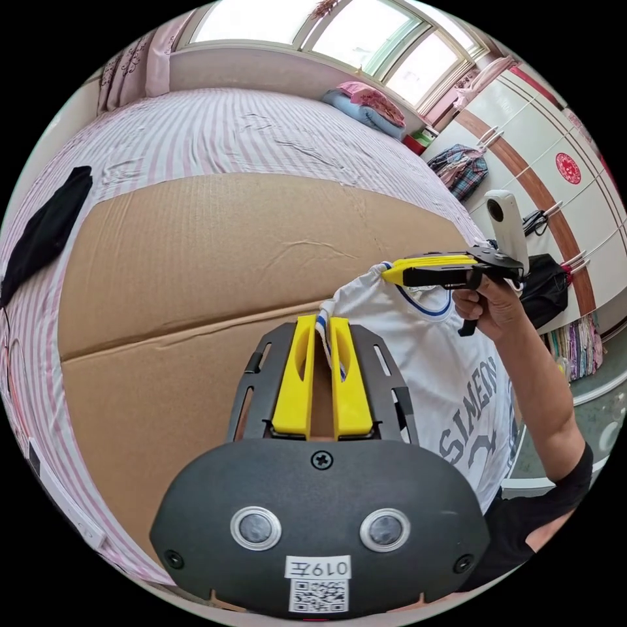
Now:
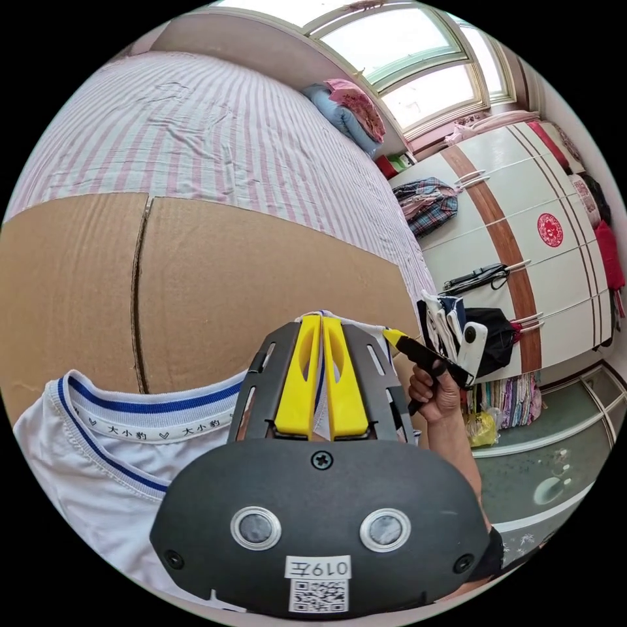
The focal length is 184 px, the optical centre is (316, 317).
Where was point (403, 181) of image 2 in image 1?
[434, 154]
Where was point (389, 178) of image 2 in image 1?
[420, 154]
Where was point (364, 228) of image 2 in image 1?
[421, 198]
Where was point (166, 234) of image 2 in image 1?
[354, 197]
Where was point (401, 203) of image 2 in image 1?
[438, 174]
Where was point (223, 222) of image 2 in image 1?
[369, 194]
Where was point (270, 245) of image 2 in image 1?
[390, 205]
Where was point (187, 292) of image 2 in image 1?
[374, 218]
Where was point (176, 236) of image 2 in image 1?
[358, 198]
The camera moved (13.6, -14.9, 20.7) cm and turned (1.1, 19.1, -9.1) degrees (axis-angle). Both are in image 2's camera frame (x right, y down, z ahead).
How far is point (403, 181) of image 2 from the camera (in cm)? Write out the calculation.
Same point in image 1: (434, 154)
Lens distortion: too large to triangulate
Depth by eye: about 147.4 cm
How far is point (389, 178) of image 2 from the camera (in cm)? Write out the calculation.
Same point in image 1: (420, 154)
Lens distortion: too large to triangulate
Depth by eye: about 158.6 cm
